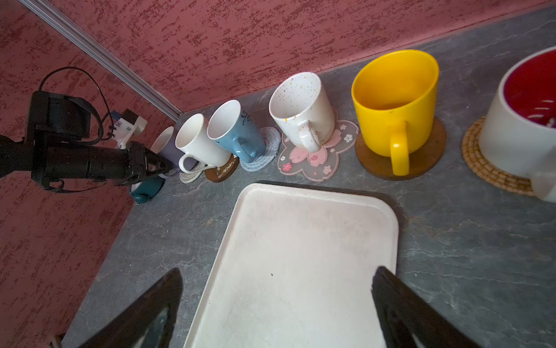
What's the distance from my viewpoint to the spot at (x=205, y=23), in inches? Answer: 17.6 inches
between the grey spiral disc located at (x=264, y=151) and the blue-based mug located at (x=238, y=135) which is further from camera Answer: The grey spiral disc
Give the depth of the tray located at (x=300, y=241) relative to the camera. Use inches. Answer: 11.6 inches
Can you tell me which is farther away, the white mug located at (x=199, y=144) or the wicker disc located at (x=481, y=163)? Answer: The white mug
